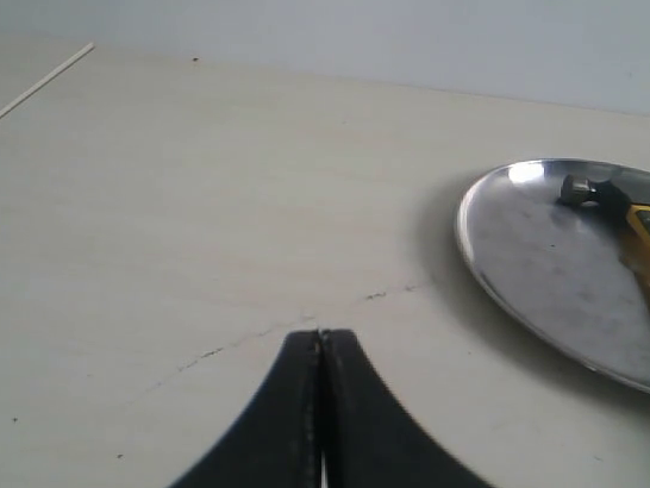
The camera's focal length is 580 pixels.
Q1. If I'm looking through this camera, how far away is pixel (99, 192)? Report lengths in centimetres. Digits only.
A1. 45.4

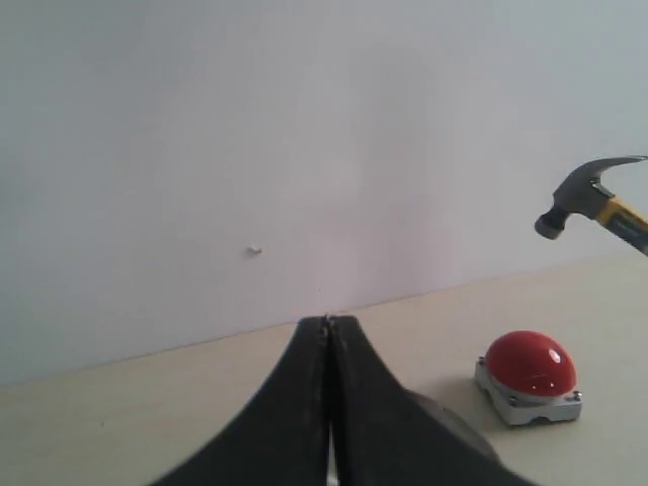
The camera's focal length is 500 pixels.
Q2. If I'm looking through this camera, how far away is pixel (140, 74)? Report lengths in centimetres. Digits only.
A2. 54.4

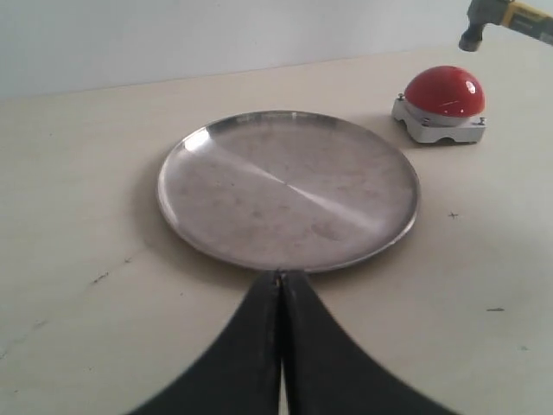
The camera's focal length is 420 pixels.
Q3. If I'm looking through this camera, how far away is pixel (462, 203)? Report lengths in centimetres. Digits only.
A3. 42.2

